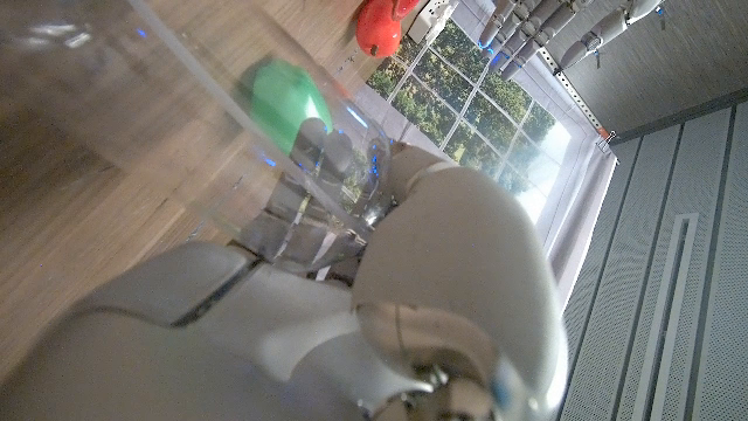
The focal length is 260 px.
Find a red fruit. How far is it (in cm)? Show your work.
Pixel: (378, 28)
Edges: (357, 28), (400, 28)
Span in pixels = 400 - 357 = 43 px
Actual span ~ 5.2 cm
Distance = focal length * actual span / span in pixels = 260 * 5.2 / 43 = 31.4 cm
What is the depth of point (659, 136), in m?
1.71
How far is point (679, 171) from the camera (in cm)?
148.8
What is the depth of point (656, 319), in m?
1.18
